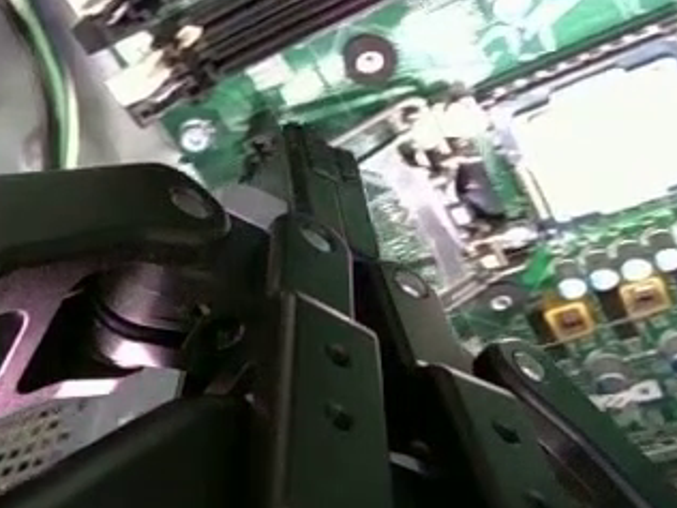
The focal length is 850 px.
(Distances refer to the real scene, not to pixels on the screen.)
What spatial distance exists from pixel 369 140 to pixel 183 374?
95mm

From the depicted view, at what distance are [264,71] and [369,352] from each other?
103 millimetres

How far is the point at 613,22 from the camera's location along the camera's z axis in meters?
0.17

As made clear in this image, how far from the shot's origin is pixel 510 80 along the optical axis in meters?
0.18

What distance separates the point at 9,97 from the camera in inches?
7.99

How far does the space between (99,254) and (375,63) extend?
102 millimetres

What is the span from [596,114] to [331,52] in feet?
0.19

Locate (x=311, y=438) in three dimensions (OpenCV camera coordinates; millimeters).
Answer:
(-3, 17, 79)

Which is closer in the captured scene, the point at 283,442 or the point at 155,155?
the point at 283,442

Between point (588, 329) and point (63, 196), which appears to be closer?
point (63, 196)

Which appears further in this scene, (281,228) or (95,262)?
(281,228)

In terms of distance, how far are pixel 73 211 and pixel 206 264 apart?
2.1 centimetres

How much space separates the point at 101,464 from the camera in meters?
0.07

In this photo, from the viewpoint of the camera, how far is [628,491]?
0.11m

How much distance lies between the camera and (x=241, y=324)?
0.349ft

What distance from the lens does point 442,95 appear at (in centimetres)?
18.6

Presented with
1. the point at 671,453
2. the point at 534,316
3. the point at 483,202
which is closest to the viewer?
the point at 483,202

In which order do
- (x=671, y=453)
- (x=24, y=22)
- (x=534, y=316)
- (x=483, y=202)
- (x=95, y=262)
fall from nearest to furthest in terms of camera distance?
(x=95, y=262), (x=24, y=22), (x=483, y=202), (x=534, y=316), (x=671, y=453)

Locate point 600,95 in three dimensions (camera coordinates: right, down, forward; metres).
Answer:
(0.053, -0.032, 0.179)

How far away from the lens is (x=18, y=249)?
8.6 cm

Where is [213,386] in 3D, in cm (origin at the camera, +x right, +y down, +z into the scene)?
(-1.5, 1.6, 10.3)

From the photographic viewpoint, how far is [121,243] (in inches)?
3.90
